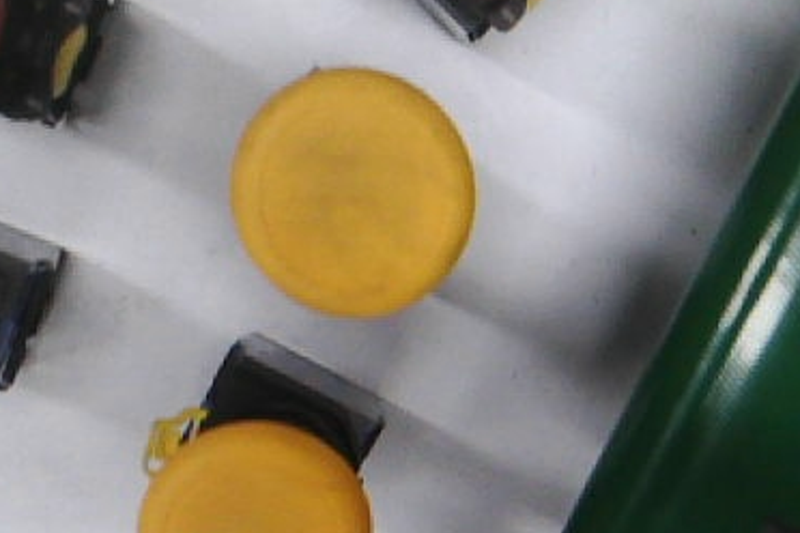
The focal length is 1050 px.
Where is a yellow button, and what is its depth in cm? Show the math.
Location: (351, 192)
Endpoints: (353, 69), (353, 314)
Span in the image = 314 − 69 = 245 px
Real span ≈ 3.8 cm
Depth = focal length × real span / span in the image = 1050 × 3.8 / 245 = 16.3 cm
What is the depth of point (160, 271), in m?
0.24
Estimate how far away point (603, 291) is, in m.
0.25
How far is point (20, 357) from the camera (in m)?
0.22
